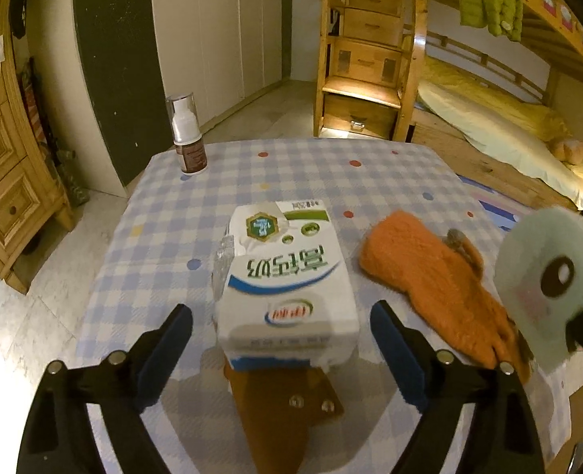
Query: How far are the pump bottle @ [187, 136] and the orange knitted mitten @ [434, 280] from each other? In cm, please. Roughly is fine. Don't use digits.
Result: twenty-seven centimetres
Query: What's the depth of the pump bottle @ [187, 136] in this frame? In cm, please. Roughly is fine. Don't use digits.
Result: twenty-four centimetres
Query: Would you say the brown spill @ [282, 413] or the blue-checked tablecloth @ [362, 180] is farther from the camera?
Result: the blue-checked tablecloth
Query: Measure the brown spill @ [282, 413] to the spot at [293, 343], straight line. In cm, please. Roughly is fine. Don't use digits.
Result: four centimetres
Query: Depth estimate for the orange knitted mitten @ [434, 280], please. In cm, please. Roughly is fine. Don't use digits.
Result: sixteen centimetres
Query: How far does the camera sit from the milk carton @ [285, 280]? In cm, please. Roughly is fine. Don't use digits.
Result: twelve centimetres
Query: Compare the depth of the spot at [293, 343] and the spot at [386, 248]. Which is farther?
Result: the spot at [386, 248]
